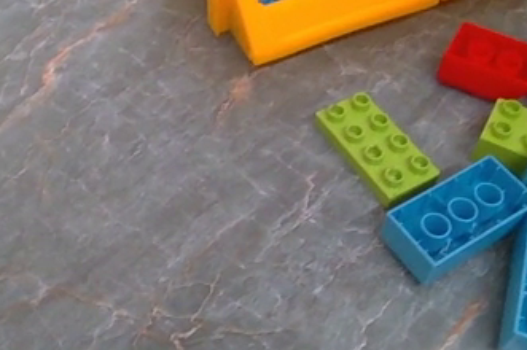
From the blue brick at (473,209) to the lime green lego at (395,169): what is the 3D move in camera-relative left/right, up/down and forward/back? 2.7 centimeters to the left; 1.8 centimeters up; 2.6 centimeters forward.
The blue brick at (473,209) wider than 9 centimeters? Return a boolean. False
